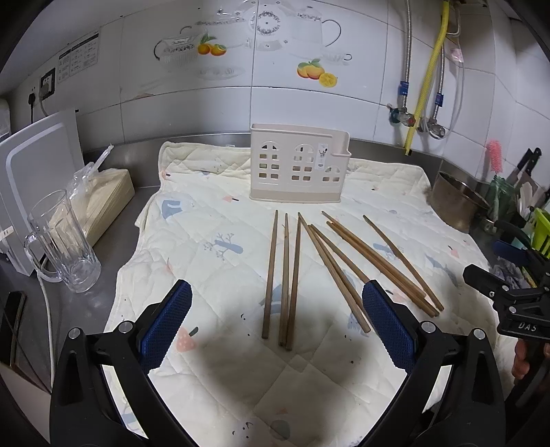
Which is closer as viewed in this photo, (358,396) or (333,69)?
(358,396)

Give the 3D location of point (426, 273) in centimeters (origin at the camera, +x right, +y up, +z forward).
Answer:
(24.5, -8.5, 27.7)

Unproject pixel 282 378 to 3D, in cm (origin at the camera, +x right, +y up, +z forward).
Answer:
(0.5, -14.9, 16.2)

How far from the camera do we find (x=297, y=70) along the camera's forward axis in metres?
0.391

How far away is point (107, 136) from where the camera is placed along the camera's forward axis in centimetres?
38.9

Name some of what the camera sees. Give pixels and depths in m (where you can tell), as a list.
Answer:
- beige plastic utensil holder (299,163): 0.379 m
- glass mug (63,240)
- white board (37,165)
- cream quilted cloth (206,220): 0.354 m

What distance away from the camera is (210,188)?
0.432 m

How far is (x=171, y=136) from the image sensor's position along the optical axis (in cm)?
42.4

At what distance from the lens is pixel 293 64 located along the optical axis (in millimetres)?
380

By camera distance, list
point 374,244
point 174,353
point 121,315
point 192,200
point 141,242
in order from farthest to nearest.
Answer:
point 192,200, point 374,244, point 141,242, point 121,315, point 174,353

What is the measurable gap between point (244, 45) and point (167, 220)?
1.319 ft

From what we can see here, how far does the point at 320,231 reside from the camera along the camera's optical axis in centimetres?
35.3

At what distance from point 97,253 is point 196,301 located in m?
0.228

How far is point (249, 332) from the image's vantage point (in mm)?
202

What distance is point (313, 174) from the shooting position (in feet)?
1.293

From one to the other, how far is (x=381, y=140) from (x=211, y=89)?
1.516 ft

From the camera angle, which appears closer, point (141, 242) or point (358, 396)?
point (358, 396)

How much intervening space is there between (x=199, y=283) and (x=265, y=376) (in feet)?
0.456
